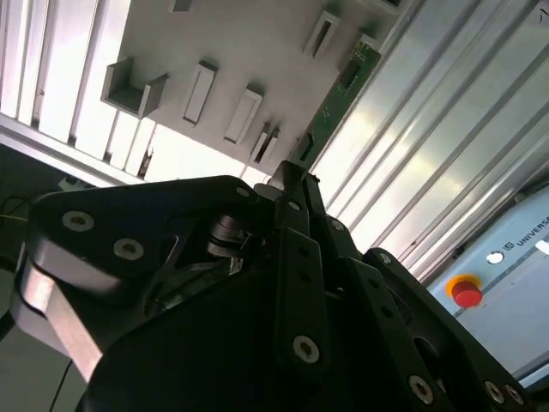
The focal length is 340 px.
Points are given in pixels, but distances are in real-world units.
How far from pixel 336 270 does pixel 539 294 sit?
0.416 m

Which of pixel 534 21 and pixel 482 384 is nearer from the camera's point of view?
pixel 482 384

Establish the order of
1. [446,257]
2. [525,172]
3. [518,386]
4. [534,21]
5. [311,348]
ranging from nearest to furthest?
[311,348] < [518,386] < [534,21] < [525,172] < [446,257]

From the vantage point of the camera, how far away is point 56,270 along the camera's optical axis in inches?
2.78

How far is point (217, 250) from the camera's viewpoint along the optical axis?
11.2cm

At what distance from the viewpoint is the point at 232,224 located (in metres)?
0.112

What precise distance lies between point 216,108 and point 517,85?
27.9 cm

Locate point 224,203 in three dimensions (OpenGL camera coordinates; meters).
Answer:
(-0.015, 0.000, -0.108)

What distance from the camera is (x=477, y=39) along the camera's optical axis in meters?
0.291

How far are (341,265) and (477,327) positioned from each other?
425 millimetres

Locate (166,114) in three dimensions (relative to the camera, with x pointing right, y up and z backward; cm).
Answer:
(-10.5, 8.8, -33.4)

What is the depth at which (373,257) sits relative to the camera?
0.397 feet

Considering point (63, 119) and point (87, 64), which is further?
point (63, 119)

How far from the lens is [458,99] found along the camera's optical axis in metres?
0.317

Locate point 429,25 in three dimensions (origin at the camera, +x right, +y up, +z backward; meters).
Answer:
(0.134, 0.152, -0.288)

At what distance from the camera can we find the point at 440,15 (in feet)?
0.929

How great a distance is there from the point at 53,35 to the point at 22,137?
0.405 ft

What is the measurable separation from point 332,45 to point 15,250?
68.86 inches

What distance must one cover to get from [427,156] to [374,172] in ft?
0.181

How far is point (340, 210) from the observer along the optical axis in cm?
38.9

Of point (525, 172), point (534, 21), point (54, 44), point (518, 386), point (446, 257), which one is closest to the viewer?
point (518, 386)

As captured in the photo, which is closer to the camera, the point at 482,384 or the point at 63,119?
the point at 482,384

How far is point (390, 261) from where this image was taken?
0.404 feet
